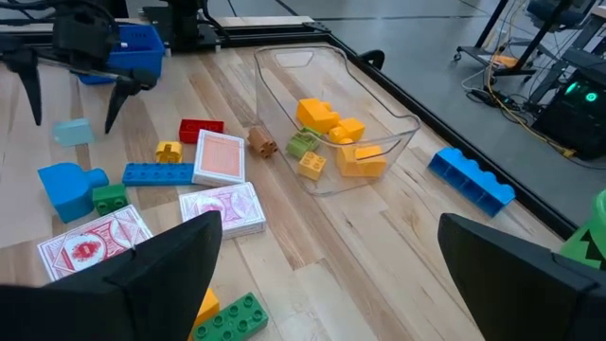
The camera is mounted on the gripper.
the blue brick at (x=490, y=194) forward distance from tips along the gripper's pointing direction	33 centimetres.
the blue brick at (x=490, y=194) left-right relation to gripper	Right.
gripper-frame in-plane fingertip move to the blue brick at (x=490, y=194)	Right 27 centimetres, down 14 centimetres.
